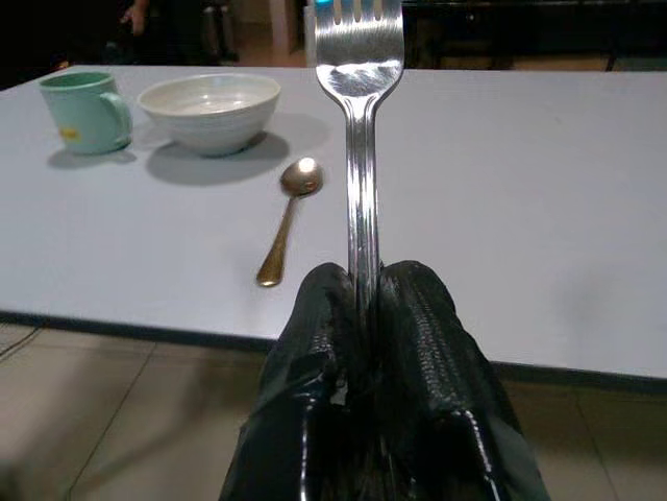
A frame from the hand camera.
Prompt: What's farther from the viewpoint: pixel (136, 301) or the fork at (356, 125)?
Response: pixel (136, 301)

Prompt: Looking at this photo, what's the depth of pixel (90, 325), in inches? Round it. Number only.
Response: 10

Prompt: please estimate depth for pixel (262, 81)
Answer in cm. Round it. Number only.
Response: 45

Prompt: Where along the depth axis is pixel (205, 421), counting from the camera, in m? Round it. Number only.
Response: 0.87

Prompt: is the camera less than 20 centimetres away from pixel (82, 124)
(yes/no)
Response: no

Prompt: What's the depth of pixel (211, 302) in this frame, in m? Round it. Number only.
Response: 0.26

